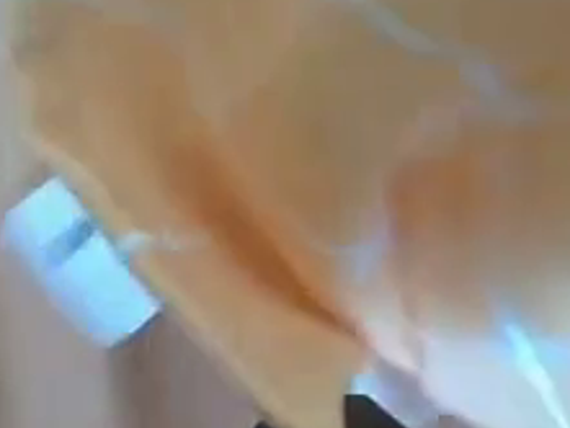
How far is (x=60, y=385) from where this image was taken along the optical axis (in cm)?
16.2

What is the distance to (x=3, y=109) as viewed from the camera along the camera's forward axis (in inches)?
7.02

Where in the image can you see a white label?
(70, 264)

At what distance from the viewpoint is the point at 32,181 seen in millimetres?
175

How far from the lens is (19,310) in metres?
0.163

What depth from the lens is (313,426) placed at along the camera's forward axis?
9.1 centimetres
